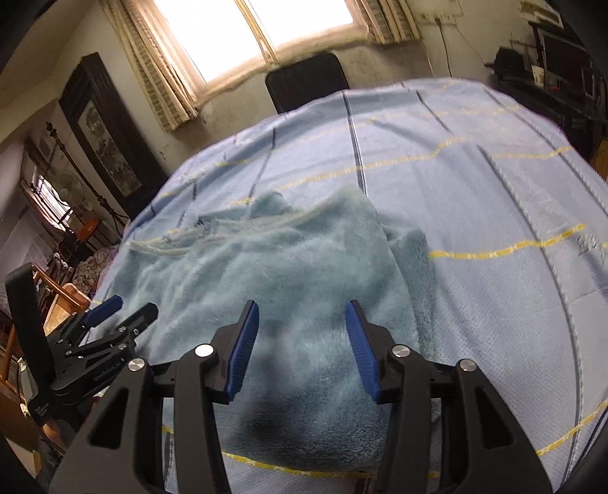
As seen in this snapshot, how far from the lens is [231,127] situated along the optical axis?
1.31m

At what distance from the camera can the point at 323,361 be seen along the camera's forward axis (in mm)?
107

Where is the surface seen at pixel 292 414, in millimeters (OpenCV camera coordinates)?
(-4, 78, 92)

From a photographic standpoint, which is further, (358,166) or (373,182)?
(358,166)

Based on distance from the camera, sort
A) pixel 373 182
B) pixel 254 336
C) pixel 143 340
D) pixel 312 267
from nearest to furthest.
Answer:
pixel 254 336 → pixel 312 267 → pixel 143 340 → pixel 373 182

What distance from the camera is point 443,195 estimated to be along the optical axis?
0.20 meters

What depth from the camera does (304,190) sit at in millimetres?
293

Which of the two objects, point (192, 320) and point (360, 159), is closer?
point (192, 320)

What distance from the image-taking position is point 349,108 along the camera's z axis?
0.43 meters

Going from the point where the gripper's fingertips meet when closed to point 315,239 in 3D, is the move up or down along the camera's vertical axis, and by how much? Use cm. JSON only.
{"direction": "up", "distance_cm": 4.3}

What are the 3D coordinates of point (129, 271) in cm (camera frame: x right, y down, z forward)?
(-23.4, 3.0, 25.6)

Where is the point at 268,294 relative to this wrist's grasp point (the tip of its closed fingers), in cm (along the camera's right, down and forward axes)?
(-2.2, -0.8, 1.7)

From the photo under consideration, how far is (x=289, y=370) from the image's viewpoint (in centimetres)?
10.9

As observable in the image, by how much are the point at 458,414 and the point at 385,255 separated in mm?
100

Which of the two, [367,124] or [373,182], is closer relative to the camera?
[373,182]

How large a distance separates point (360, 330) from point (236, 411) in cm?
8.0

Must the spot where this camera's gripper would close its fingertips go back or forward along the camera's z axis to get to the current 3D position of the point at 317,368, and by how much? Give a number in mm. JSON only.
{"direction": "back", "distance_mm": 24}

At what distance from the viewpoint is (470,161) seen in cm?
19.9

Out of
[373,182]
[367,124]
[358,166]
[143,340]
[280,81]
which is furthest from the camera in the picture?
[280,81]

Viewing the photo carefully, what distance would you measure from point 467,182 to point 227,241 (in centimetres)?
24.4

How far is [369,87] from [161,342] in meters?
1.40

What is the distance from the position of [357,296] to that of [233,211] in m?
0.22

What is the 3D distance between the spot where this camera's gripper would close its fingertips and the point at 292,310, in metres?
0.009

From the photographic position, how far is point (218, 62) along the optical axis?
1.04 metres

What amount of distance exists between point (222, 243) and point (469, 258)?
0.692 feet

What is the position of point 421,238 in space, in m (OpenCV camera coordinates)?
(0.087, -0.008, 0.153)

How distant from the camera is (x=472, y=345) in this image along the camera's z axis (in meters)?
0.11
